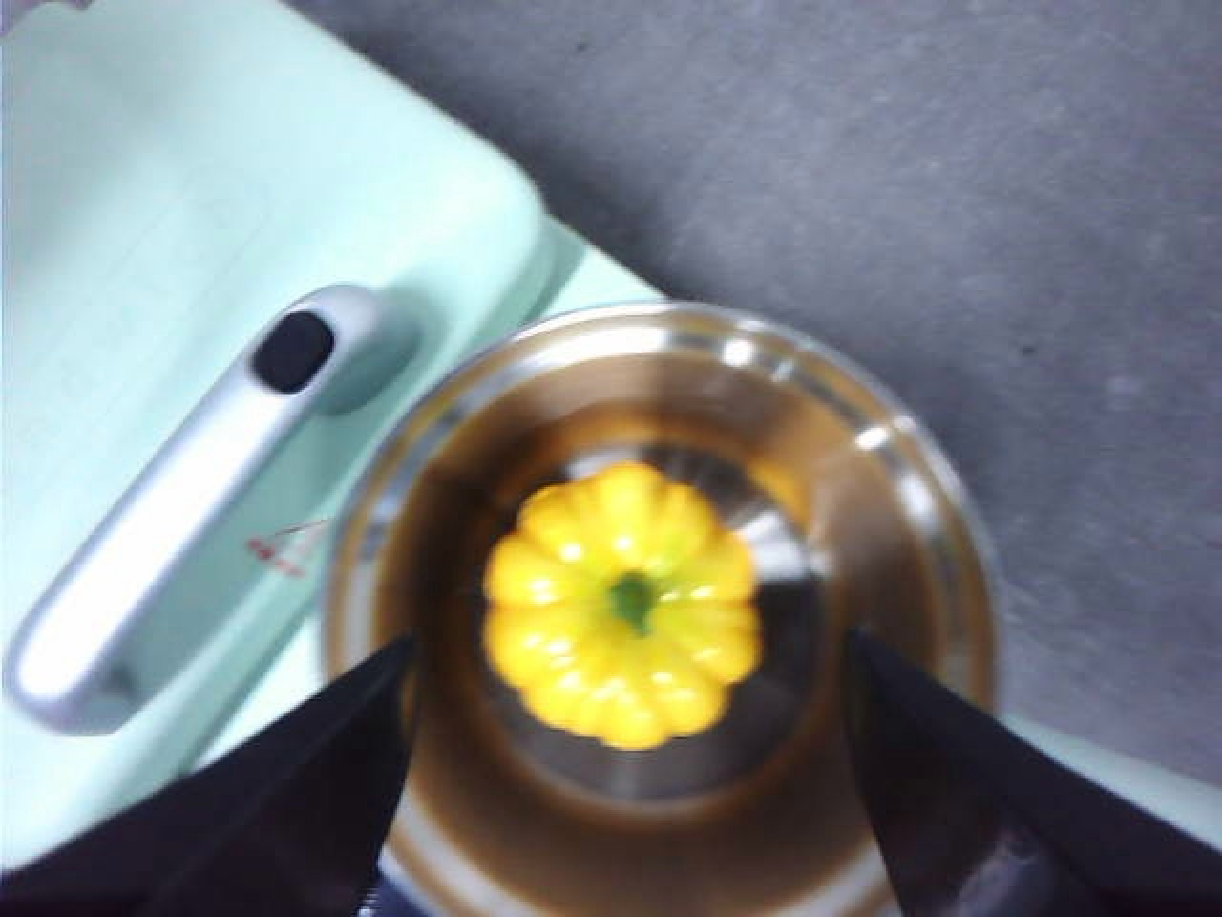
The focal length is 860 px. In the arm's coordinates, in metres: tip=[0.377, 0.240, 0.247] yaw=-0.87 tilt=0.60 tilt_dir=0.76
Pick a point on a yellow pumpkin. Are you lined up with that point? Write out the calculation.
Yellow pumpkin: pixel (621, 604)
Where the gripper would land if it went straight down: (640, 659)
Error right in the picture ≈ -0.005 m
Error up in the picture ≈ 0.014 m
Picture right, in the arm's axes = (cos(yaw), sin(yaw)) = (cos(-0.87), sin(-0.87)) = (0.645, -0.764)
Picture up, in the arm's axes = (-sin(yaw), cos(yaw)) = (0.764, 0.645)
Move = error right · picture right + error up · picture up = -0.005 · (0.645, -0.764) + 0.014 · (0.764, 0.645) = (0.007, 0.013) m
New position = tip + move = (0.377, 0.240) + (0.007, 0.013) = (0.384, 0.253) m
Distance to move = √(0.007² + 0.013²) = 0.015 m
Lined up (within 0.02 m)? 0.015 < 0.02, so yes
